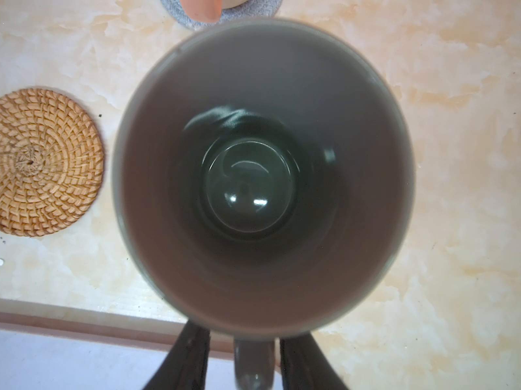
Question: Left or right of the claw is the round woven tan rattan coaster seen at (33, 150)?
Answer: I'm going with left.

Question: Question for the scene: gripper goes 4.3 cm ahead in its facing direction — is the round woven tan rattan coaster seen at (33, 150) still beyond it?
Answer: Yes

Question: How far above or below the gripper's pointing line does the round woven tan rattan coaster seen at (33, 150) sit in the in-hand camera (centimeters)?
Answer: Shift 3.4 cm up to line up.

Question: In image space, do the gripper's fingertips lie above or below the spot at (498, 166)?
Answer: The gripper's fingertips appear below the spot at (498, 166) in the picture.

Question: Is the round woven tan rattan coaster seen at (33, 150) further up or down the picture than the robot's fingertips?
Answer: In the picture, the round woven tan rattan coaster seen at (33, 150) appears further up.

